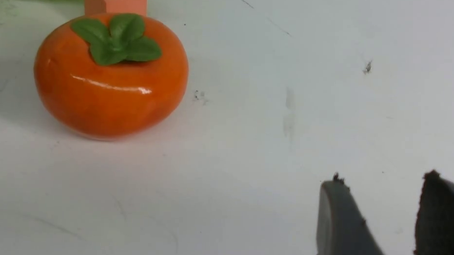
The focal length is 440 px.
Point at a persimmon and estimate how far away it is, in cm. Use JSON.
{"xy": [112, 67], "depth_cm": 23.9}
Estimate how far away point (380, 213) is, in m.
0.265
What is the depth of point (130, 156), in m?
0.267
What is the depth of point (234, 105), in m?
0.313
